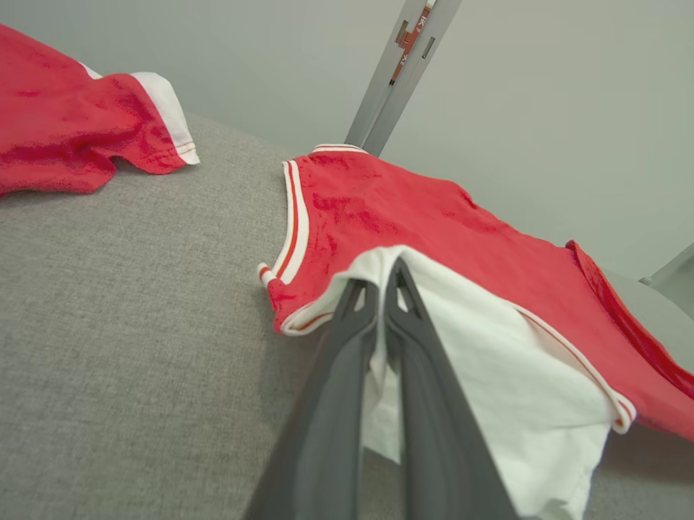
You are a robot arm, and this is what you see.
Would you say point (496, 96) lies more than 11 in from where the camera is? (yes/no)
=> Yes.
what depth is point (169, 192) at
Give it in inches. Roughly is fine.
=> Depth: 9 in.
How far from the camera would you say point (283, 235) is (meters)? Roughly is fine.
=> Point (283, 235) sits about 0.25 m away.
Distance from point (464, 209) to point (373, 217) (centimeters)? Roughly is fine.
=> roughly 15 cm
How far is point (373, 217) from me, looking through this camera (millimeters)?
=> Approximately 288 mm.
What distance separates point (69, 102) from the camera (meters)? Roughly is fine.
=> Point (69, 102) sits about 0.23 m away.
